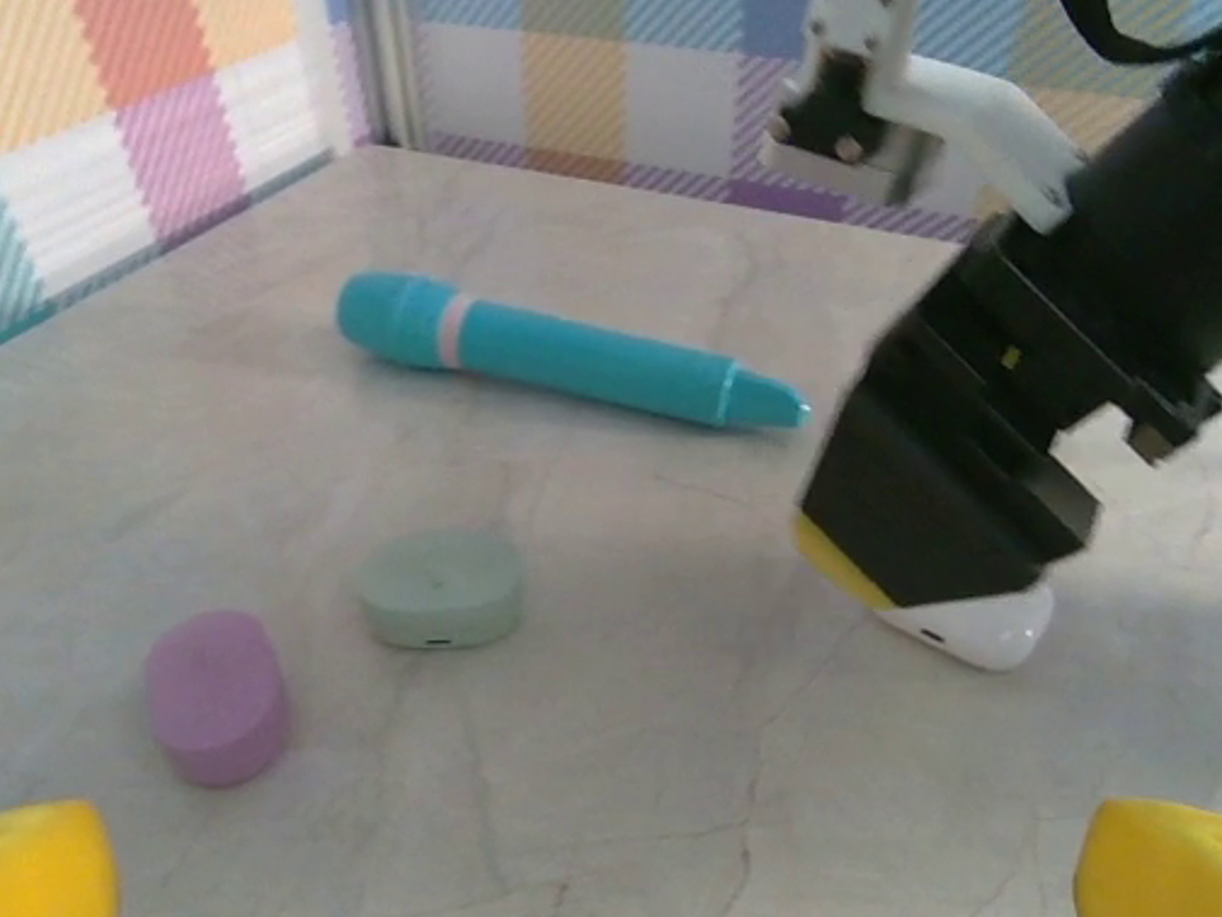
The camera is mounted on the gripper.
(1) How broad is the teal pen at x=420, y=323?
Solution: 0.033 m
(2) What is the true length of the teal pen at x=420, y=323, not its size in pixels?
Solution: 0.231 m
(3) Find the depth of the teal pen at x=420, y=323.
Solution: 0.459 m
